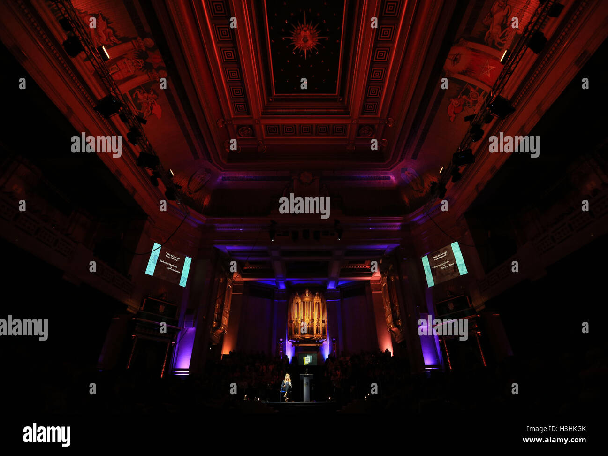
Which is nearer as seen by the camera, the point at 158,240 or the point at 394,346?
the point at 158,240

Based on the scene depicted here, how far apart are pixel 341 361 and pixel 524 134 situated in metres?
13.0

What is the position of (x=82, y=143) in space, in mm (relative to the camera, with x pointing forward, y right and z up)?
(9830, -7538, 2880)

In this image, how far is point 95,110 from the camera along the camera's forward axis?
30.5ft

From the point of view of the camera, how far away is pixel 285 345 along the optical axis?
2136 centimetres

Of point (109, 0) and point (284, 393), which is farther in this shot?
point (284, 393)

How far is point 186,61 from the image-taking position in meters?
11.6

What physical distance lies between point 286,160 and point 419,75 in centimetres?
798

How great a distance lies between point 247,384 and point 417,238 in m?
11.5

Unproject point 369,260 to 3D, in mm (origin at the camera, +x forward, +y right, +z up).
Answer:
(20333, 4634, -2286)

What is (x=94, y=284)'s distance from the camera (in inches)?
393

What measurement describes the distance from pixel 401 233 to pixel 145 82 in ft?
47.3

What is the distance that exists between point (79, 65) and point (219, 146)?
23.7ft

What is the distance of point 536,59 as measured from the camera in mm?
8716

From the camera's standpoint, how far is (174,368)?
43.9 feet

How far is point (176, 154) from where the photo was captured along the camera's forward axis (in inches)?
571

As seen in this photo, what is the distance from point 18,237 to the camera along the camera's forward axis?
7636 millimetres

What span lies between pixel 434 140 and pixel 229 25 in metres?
10.4

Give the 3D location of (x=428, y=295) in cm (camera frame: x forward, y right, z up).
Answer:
(1453, 630, -341)

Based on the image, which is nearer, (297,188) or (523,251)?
(523,251)

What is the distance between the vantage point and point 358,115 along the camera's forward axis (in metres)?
15.0
